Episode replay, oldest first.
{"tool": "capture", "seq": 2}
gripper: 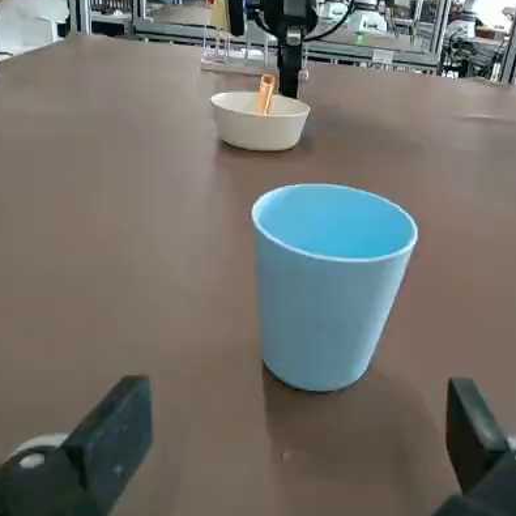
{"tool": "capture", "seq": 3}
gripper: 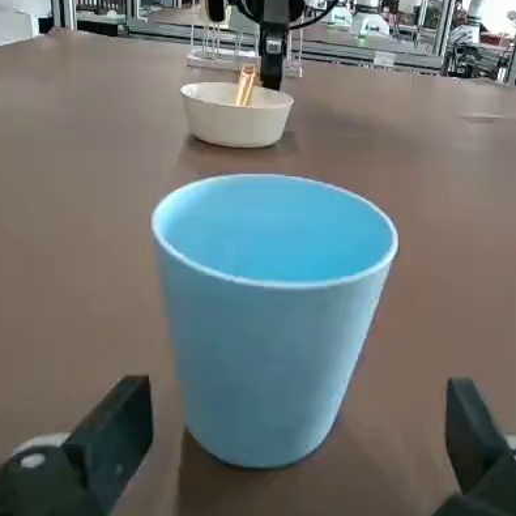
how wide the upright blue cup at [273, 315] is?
6.3 centimeters.
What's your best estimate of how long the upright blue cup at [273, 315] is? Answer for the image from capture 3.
10.1 centimeters.
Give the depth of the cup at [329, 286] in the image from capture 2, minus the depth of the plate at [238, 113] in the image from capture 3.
-28.9 centimeters.
